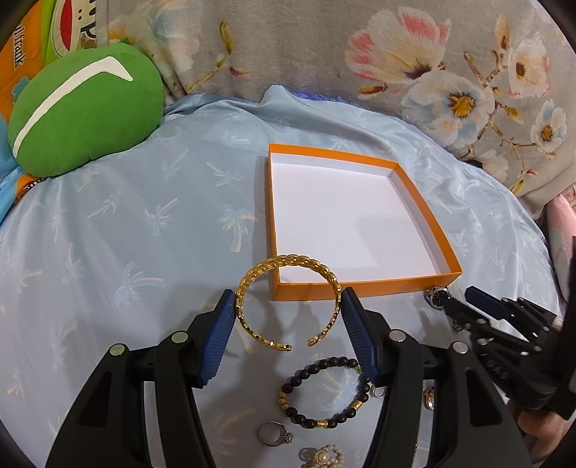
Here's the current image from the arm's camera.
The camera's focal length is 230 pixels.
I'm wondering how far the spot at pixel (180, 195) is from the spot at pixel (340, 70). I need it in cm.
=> Looks like 35.0 centimetres.
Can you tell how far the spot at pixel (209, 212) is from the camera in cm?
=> Roughly 22.9 centimetres.
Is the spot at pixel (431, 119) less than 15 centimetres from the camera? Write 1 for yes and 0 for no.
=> 0
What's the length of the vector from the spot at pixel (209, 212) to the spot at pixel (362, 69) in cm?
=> ~36.2 centimetres
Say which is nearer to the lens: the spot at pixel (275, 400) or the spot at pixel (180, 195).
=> The spot at pixel (275, 400) is closest.
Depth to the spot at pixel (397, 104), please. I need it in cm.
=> Estimated at 36.4 centimetres.
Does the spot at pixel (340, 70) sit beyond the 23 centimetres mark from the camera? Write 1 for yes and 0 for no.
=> 1
